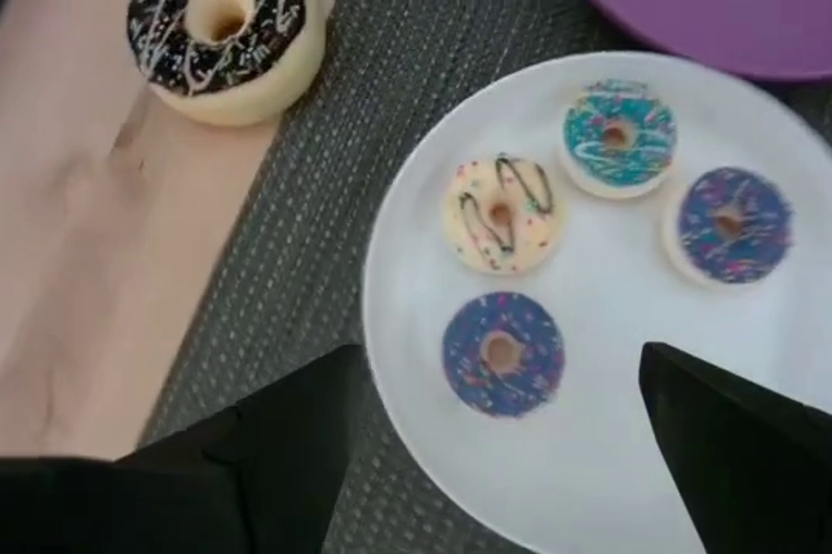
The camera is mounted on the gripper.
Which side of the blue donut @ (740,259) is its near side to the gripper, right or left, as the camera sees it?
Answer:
left
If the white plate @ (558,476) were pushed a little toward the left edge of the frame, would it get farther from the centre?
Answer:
no
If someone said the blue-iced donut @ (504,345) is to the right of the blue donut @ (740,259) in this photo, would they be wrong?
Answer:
yes
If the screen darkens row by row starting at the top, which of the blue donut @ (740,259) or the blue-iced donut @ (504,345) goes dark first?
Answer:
the blue donut
